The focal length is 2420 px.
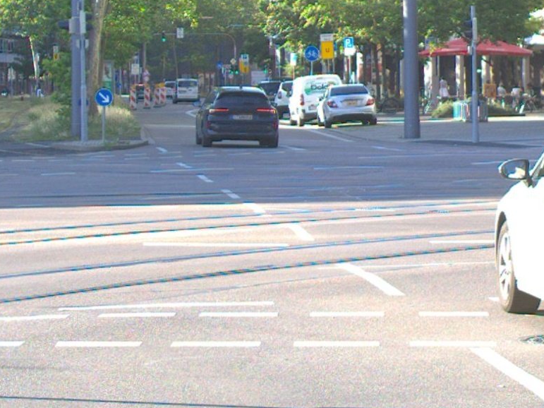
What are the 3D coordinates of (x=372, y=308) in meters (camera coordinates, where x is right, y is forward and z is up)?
(0.69, 16.61, -0.71)

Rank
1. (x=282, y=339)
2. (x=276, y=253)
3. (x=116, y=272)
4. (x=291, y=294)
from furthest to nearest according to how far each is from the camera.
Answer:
1. (x=276, y=253)
2. (x=116, y=272)
3. (x=291, y=294)
4. (x=282, y=339)

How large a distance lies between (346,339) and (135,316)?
6.37ft

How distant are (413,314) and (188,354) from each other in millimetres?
2869

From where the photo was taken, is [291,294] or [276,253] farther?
[276,253]

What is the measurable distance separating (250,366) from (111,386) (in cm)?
119

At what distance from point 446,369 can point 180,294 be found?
17.0 ft

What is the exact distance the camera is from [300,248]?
22.9m

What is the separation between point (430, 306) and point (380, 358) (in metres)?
3.20

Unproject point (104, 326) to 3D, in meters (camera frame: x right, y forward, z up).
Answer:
(-1.07, 15.51, -0.78)

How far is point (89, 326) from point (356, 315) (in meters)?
1.82

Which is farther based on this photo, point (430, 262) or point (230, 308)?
point (430, 262)

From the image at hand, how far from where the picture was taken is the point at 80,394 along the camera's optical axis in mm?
12001

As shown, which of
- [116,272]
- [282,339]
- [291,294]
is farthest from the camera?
[116,272]

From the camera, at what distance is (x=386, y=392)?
1216 centimetres

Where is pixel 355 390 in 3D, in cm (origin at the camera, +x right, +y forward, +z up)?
(42, 1227, -93)

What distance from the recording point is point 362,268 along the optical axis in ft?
66.7

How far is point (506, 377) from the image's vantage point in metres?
12.8

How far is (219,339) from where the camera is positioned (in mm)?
14739

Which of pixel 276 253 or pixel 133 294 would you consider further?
pixel 276 253

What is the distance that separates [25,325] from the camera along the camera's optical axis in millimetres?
15733

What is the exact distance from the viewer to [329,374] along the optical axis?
42.4 feet

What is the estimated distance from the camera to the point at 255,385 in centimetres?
1242
